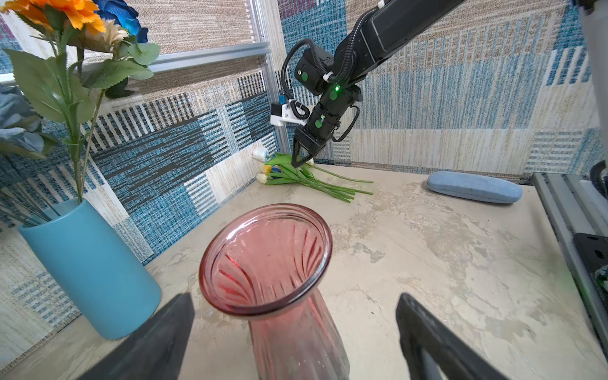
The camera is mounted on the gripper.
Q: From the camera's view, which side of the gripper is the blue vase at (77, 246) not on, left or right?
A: Right
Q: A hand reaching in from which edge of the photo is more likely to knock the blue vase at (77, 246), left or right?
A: Left
